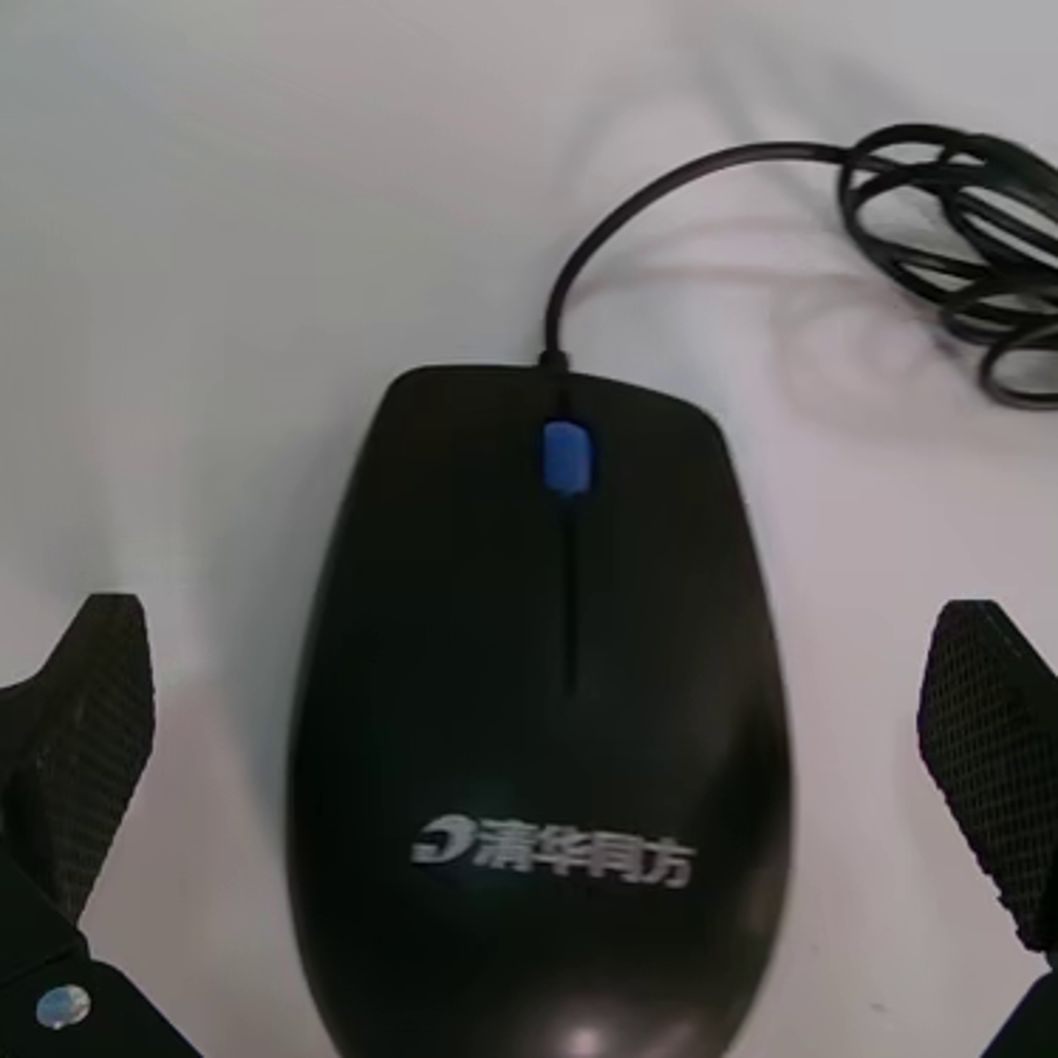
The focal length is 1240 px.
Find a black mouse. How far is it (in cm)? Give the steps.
Position in the image: (541, 711)
Edge pixels: (292, 755), (787, 755)
Span in pixels = 787 - 292 = 495 px
Physical span ~ 6.6 cm
Distance = focal length * physical span / span in pixels = 1240 * 6.6 / 495 = 16.5 cm
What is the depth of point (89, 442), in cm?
20.2
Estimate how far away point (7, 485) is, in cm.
19.6
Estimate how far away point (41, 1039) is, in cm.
7.7
